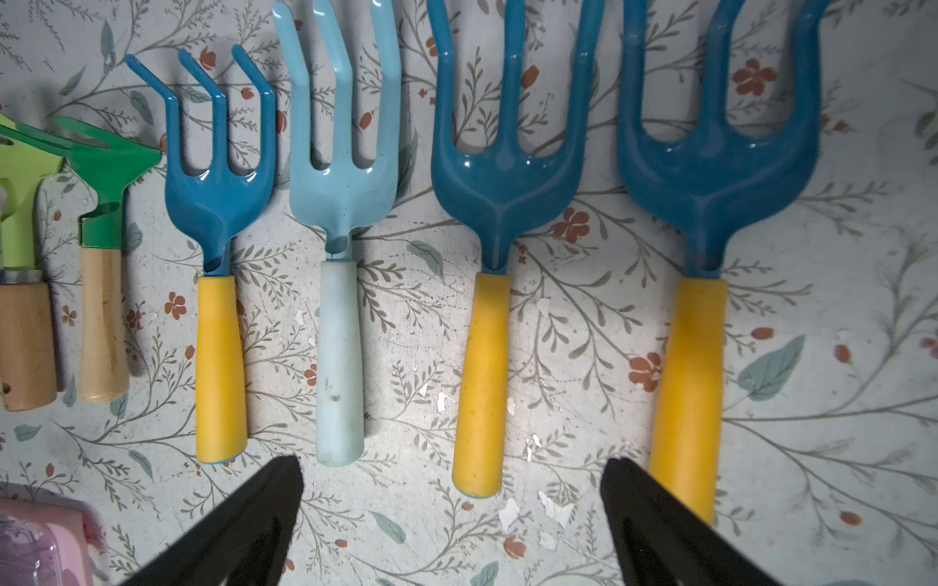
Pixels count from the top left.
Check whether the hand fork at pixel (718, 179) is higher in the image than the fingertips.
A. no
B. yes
B
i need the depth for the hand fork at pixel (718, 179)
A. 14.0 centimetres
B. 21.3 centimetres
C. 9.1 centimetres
A
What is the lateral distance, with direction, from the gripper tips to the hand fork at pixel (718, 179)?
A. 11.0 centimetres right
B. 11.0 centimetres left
A
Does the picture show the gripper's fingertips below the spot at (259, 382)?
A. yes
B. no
A
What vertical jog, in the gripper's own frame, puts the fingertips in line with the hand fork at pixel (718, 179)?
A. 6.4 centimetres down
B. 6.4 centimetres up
B
